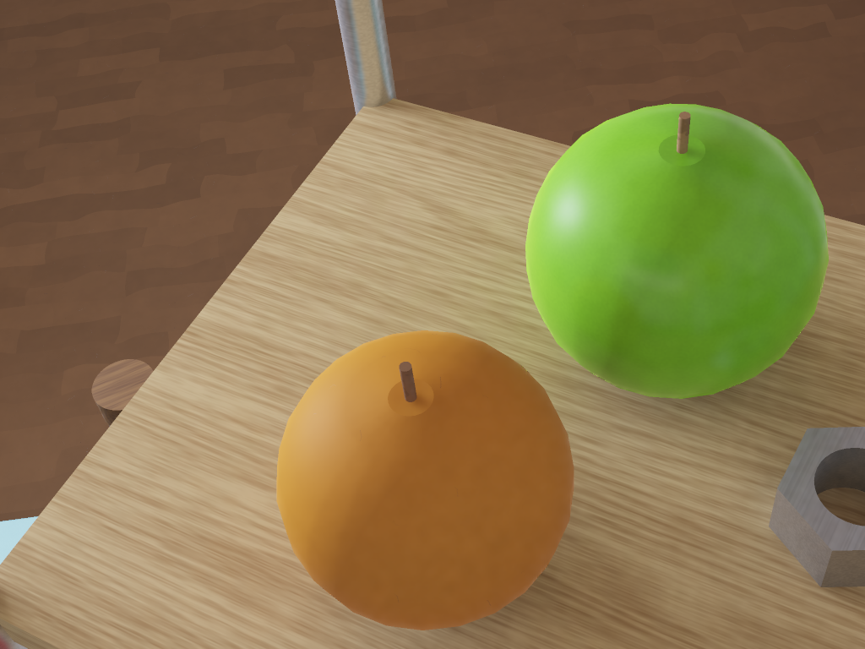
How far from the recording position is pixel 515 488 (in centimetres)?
24.5

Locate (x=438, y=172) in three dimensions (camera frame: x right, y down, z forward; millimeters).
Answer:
(2, -46, 377)

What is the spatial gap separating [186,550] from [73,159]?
2.406 meters

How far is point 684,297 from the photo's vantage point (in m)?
0.270

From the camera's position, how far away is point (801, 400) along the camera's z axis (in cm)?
31.2

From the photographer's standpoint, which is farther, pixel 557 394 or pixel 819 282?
pixel 557 394

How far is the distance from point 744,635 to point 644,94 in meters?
2.354

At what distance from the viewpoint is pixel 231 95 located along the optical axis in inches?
104.60

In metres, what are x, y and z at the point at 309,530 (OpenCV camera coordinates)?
(-0.025, 0.042, 0.251)

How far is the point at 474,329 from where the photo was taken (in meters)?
0.337

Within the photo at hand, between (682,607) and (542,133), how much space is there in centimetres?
226.0

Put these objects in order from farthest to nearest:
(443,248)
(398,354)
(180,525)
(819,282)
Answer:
(443,248), (180,525), (819,282), (398,354)

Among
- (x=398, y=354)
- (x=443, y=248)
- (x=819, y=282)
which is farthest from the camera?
(x=443, y=248)

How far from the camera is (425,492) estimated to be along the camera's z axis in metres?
0.240

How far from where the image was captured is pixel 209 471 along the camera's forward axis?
0.315 m

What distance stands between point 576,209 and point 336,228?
105 millimetres

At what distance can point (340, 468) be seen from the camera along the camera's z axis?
0.245 meters

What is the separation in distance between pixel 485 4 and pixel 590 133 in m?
2.572

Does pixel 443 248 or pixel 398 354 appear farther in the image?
pixel 443 248

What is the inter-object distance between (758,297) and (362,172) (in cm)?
14.9

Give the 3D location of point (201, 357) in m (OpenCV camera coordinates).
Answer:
(-0.064, 0.009, 0.339)

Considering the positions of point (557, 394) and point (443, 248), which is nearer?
point (557, 394)

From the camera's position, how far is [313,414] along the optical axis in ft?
0.838
